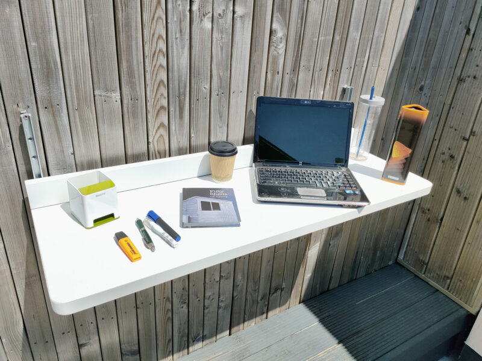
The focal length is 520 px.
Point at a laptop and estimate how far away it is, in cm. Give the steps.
Location: (305, 153)
Endpoints: (265, 96), (343, 206)
Apparent size = √((343 - 265)² + (206 - 96)²) = 135 px
True size ≈ 41.8 cm
Depth = focal length · true size / apparent size = 520 · 41.8 / 135 = 161.0 cm
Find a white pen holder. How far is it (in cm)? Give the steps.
Location: (93, 199)
Endpoints: (82, 174), (103, 223)
Apparent size = √((103 - 82)² + (223 - 174)²) = 53 px
True size ≈ 13.4 cm
Depth = focal length · true size / apparent size = 520 · 13.4 / 53 = 131.5 cm
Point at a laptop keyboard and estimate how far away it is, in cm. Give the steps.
Location: (306, 177)
Endpoints: (258, 174), (354, 182)
Apparent size = √((354 - 258)² + (182 - 174)²) = 96 px
True size ≈ 28.9 cm
Depth = focal length · true size / apparent size = 520 · 28.9 / 96 = 156.5 cm
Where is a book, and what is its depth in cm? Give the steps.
Location: (209, 207)
Endpoints: (182, 206), (238, 210)
Apparent size = √((238 - 182)² + (210 - 206)²) = 56 px
True size ≈ 15.1 cm
Depth = focal length · true size / apparent size = 520 · 15.1 / 56 = 140.2 cm
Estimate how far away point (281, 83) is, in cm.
164.7
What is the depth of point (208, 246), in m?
1.265
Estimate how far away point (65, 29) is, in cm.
128.1
